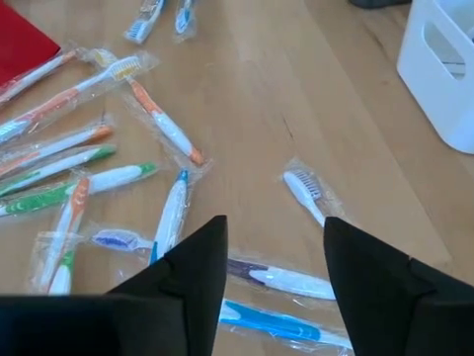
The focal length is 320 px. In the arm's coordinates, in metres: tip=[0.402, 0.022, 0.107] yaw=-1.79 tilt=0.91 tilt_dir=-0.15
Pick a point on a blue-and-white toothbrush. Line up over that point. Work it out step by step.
Blue-and-white toothbrush: pixel (288, 327)
Where the gripper would land: (281, 300)
Error right in the image ~ 0.004 m
Error up in the image ~ -0.018 m
Image right, in the arm's axes = (cos(yaw), sin(yaw)) = (cos(-1.79), sin(-1.79)) = (-0.217, -0.976)
Image up, in the arm's axes = (-sin(yaw), cos(yaw)) = (0.976, -0.217)
Move = error right * image right + error up * image up = 0.004 * (-0.217, -0.976) + (-0.018) * (0.976, -0.217) = (-0.018, 0.000) m
Goal = tip + move = (0.402, 0.022) + (-0.018, 0.000) = (0.384, 0.022) m
Distance to move = sqrt((-0.018)**2 + 0.000**2) = 0.018 m
Lined up before moving (within 0.02 m)? 0.018 < 0.02, so yes
